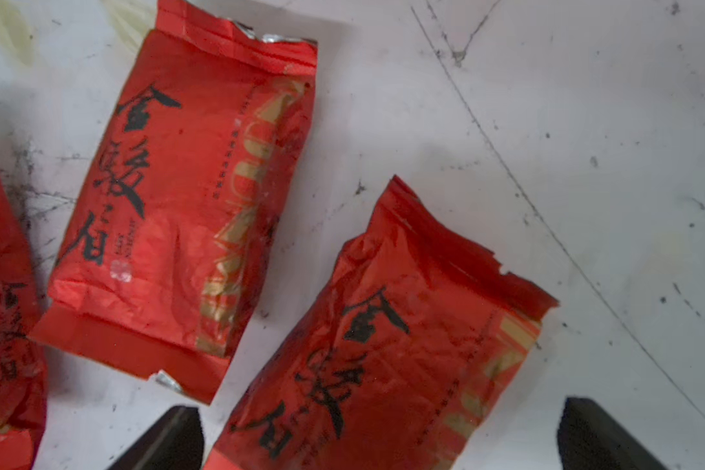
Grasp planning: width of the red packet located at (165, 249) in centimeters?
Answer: 5.1 centimetres wide.
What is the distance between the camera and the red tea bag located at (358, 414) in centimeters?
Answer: 10.7 centimetres from the camera.
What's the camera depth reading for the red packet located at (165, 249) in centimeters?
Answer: I'd estimate 11.3 centimetres.
